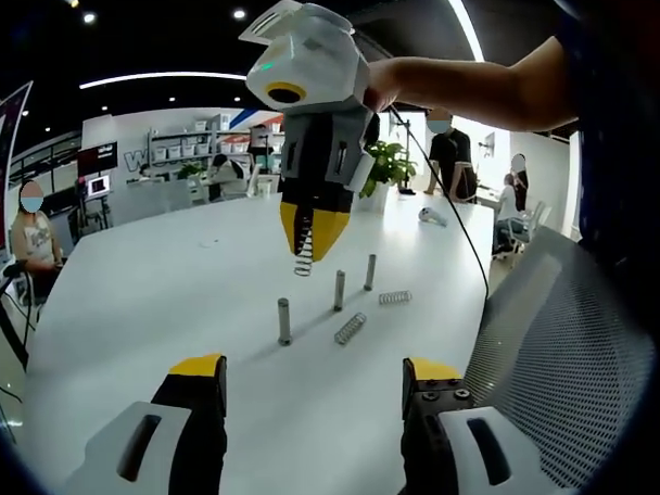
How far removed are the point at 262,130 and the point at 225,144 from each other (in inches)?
64.12

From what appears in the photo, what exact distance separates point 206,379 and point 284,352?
16.9 cm

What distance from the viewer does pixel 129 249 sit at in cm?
47.6

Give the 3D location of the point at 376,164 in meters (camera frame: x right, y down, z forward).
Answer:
(0.180, -0.322, 0.837)

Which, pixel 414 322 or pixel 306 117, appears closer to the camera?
pixel 306 117

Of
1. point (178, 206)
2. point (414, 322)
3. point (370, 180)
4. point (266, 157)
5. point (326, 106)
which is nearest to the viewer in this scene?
point (326, 106)

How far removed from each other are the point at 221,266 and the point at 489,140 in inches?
113.92

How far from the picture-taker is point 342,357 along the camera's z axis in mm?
229

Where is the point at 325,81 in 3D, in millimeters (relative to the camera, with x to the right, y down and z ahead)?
(-2, -103, 115)

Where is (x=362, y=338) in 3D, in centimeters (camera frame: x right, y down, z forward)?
(3.9, 10.9, 25.9)

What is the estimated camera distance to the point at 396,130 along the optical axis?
2127 millimetres

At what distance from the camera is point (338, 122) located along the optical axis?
0.525ft

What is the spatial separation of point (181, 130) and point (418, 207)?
19.258 ft

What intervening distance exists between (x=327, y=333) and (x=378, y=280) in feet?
0.547

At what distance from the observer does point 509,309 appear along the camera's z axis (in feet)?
0.838

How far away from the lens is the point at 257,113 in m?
5.127

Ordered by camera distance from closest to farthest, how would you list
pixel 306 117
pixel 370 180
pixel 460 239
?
pixel 306 117, pixel 460 239, pixel 370 180

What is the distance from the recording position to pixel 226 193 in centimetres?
277.5

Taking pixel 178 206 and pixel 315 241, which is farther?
pixel 178 206

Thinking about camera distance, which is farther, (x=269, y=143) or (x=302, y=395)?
(x=269, y=143)

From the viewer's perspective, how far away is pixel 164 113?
3.820 m

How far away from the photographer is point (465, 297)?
0.342 metres

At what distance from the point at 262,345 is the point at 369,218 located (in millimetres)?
679
